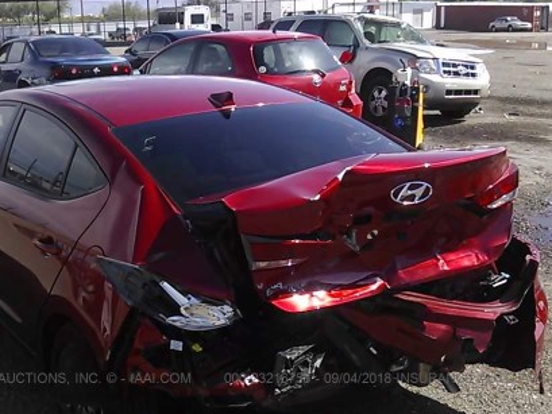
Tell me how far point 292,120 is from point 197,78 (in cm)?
81

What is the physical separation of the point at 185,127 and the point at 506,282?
1.70m

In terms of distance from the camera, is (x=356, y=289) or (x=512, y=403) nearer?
(x=356, y=289)

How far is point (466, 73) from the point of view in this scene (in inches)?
522

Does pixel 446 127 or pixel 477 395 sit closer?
pixel 477 395

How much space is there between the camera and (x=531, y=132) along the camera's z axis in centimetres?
1229

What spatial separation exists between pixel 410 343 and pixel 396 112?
7049 millimetres

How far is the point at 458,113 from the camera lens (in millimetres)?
14050

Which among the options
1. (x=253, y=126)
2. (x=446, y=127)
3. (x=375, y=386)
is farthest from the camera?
(x=446, y=127)

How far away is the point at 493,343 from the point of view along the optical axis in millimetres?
3473

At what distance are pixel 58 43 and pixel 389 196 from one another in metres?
12.3

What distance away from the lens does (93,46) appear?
14369 millimetres

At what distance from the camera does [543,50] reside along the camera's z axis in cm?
3628

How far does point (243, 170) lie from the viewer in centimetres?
351

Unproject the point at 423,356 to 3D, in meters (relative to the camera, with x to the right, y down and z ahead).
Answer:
(0.59, 0.60, 3.00)

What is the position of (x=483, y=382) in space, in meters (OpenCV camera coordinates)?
(1.14, 0.96, 4.12)

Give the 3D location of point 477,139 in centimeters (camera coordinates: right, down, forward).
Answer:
(308, -104, 1161)

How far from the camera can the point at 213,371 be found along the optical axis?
108 inches

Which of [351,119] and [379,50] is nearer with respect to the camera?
[351,119]

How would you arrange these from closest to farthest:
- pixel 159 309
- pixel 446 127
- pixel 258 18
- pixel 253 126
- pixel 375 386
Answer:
pixel 159 309, pixel 375 386, pixel 253 126, pixel 446 127, pixel 258 18

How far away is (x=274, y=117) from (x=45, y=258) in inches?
56.2

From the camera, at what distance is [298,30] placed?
49.1 feet

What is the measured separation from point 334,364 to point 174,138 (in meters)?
1.36
